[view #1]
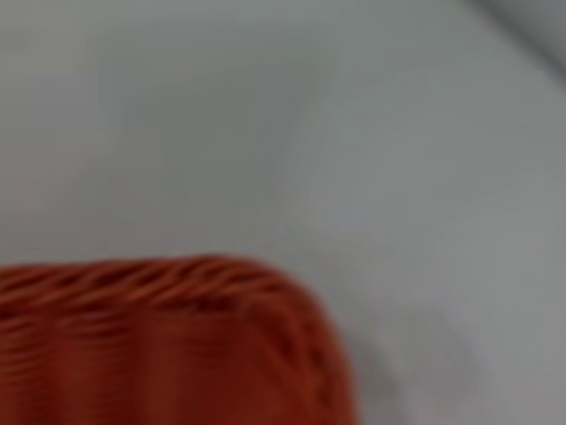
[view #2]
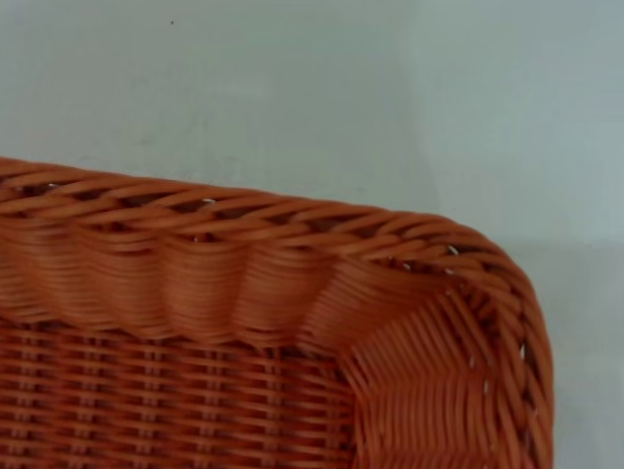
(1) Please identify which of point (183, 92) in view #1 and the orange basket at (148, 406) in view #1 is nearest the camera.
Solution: The orange basket at (148, 406) in view #1.
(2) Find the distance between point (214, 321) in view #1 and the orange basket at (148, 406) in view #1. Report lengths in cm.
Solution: 5 centimeters.
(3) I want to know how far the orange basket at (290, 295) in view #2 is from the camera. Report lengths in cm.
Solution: 21 centimeters.
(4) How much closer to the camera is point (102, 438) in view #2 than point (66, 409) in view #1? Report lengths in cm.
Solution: 11 centimeters.
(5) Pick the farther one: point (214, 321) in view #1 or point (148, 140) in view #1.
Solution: Point (148, 140) in view #1.
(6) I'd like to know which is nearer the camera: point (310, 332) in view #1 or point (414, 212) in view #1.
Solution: Point (310, 332) in view #1.
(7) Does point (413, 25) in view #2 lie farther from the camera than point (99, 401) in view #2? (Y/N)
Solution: Y.
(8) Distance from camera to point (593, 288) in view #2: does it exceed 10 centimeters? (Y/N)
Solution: Y.
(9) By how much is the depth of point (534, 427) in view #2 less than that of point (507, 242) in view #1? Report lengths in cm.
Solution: 25 centimeters.
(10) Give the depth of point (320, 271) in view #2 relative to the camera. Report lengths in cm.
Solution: 19 centimeters.
